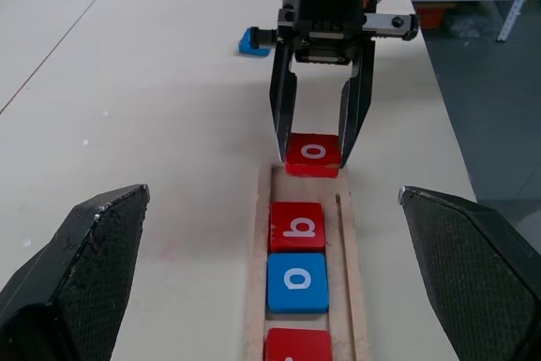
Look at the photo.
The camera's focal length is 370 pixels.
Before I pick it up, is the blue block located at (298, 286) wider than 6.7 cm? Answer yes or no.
no
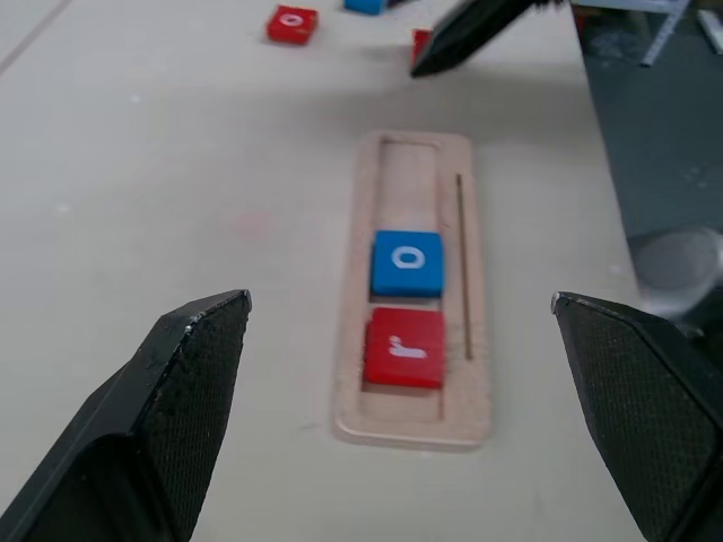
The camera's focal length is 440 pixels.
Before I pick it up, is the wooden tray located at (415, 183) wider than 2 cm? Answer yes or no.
yes
